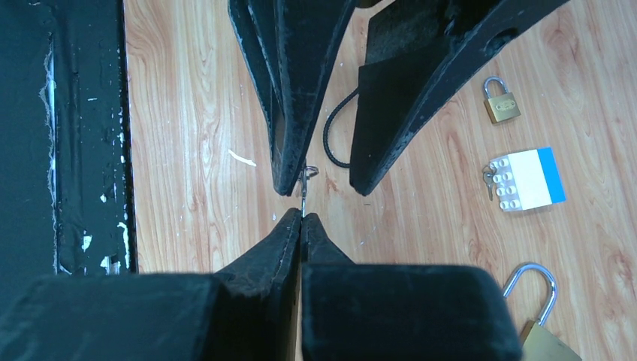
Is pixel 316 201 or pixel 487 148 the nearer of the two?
pixel 316 201

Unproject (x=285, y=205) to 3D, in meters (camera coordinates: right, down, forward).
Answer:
(-0.032, 0.029, 0.345)

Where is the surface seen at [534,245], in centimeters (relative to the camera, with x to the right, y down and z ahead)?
(26.2, 8.0, 38.1)

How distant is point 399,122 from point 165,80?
31.4 cm

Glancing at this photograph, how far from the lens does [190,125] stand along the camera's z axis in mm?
343

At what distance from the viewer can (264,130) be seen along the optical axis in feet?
1.163

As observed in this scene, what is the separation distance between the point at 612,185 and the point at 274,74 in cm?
50.0

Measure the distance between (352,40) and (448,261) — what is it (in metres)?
0.282

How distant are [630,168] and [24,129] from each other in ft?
2.325

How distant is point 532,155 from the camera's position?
1.191ft

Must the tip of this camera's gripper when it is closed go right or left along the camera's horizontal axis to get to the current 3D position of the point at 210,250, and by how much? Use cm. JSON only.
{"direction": "left", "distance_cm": 10.0}

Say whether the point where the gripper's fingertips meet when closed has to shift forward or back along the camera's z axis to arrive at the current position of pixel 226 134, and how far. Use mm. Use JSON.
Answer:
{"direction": "forward", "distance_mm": 198}

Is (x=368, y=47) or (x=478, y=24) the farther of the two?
(x=368, y=47)

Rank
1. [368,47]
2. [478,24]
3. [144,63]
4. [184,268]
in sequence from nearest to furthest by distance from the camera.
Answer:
[478,24] < [368,47] < [184,268] < [144,63]

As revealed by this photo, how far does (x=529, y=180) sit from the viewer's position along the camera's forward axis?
14.08 inches

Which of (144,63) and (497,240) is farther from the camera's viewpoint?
(497,240)

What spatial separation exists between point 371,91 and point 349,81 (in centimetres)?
26.0

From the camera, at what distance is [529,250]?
37.9 cm

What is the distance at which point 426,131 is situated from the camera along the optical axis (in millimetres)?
383

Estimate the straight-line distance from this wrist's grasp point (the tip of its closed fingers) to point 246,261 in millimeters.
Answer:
63

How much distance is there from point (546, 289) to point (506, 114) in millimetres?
211

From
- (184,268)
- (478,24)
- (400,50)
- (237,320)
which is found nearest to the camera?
(237,320)

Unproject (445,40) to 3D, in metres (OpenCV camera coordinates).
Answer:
(0.038, -0.040, 0.092)

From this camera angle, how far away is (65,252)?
0.999 feet

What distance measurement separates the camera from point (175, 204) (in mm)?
328

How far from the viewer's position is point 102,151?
12.81 inches

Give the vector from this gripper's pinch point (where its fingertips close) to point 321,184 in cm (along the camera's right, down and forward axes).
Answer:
(1.2, -1.2, 20.5)
